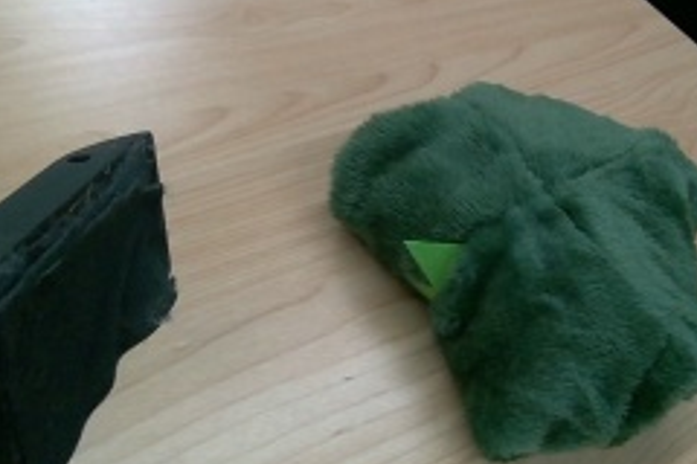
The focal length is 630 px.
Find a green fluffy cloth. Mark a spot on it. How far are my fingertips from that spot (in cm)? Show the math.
Where the fingertips would meet: at (457, 190), depth ≈ 11.4 cm
Green fluffy cloth: at (585, 340), depth ≈ 18.7 cm
Ahead = object depth − fingertip depth = 18.7 − 11.4 = 7.3 cm
Right of the fingertips ≈ 4.4 cm
Down from the fingertips ≈ 5.0 cm
Total distance = √(ahead² + right² + down²) = √(7.3² + 4.4² + 5.0²) = 9.9 cm
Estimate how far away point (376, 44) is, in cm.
33.8
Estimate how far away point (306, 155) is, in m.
0.272
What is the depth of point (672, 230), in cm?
22.2
